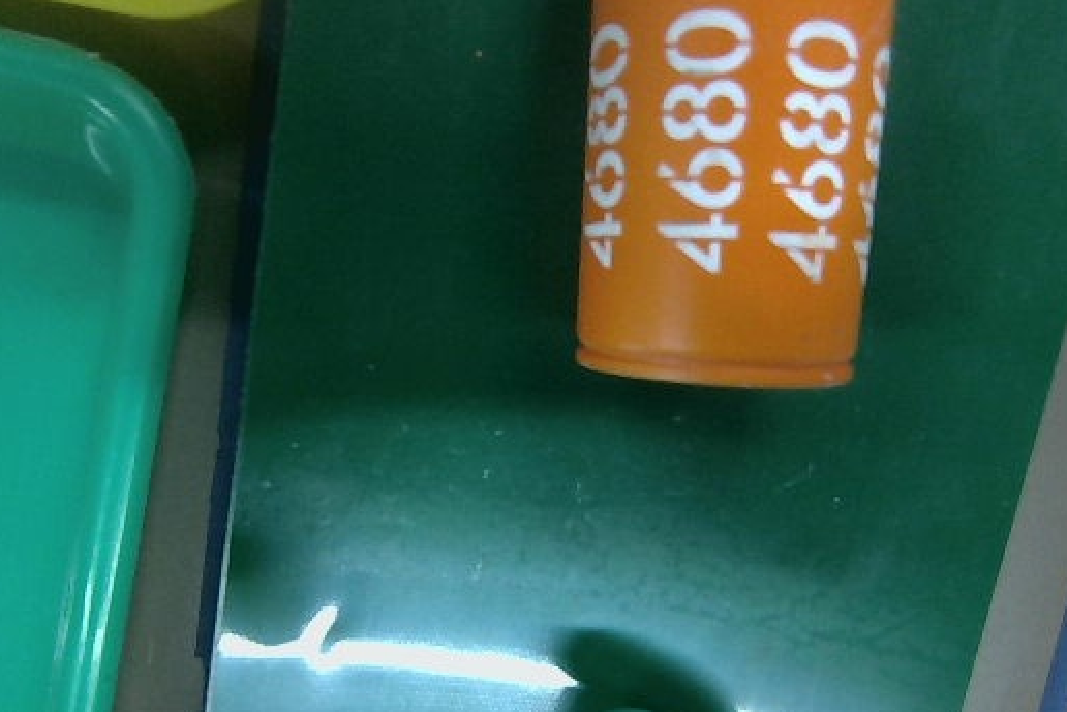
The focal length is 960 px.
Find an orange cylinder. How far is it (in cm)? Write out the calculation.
Position in the image: (735, 114)
Opposite edges: (587, 165), (876, 178)
Apparent size = sqrt((876 - 587)**2 + (178 - 165)**2) = 289 px
True size ~ 4.3 cm
Distance from the camera = focal length * true size / apparent size = 960 * 4.3 / 289 = 14.3 cm
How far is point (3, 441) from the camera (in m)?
0.23
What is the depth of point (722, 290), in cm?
13.6
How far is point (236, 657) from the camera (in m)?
0.18
